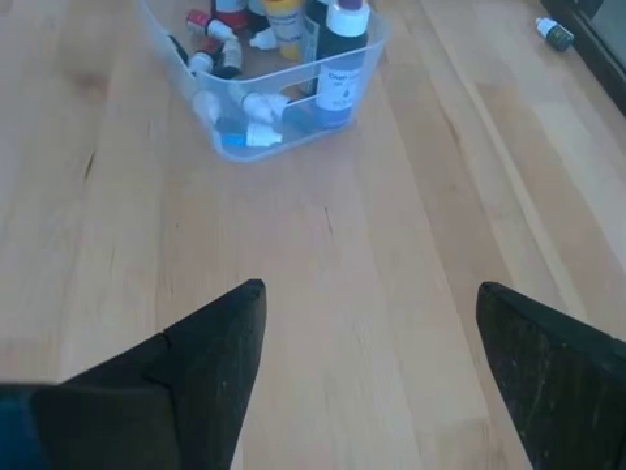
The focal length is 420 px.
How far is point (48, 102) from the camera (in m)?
0.322
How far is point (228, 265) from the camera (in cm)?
27.1
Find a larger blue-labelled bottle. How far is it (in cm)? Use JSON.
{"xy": [344, 37], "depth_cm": 27.5}
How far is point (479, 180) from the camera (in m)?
0.341
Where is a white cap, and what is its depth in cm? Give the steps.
Location: (262, 136)
Edges: (247, 135), (281, 135)
Apparent size = 281 − 247 = 34 px
Actual size ≈ 2.6 cm
Depth = focal length × actual size ÷ apparent size = 420 × 2.6 ÷ 34 = 32.1 cm
